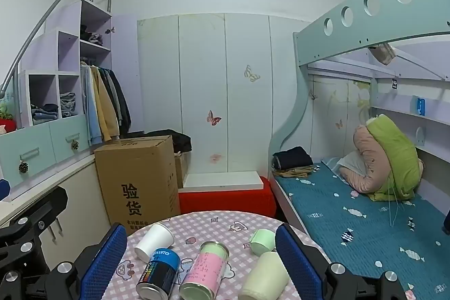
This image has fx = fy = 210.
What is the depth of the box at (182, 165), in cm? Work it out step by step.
True size ~ 27.6 cm
Opposite edges: (182, 153), (182, 187)
Size in pixels = 187 - 153 = 34 px
Distance = focal length * true size / size in pixels = 210 * 27.6 / 34 = 170.5 cm
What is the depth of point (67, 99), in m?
1.12
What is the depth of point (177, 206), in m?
1.52
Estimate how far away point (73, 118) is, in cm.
112.0
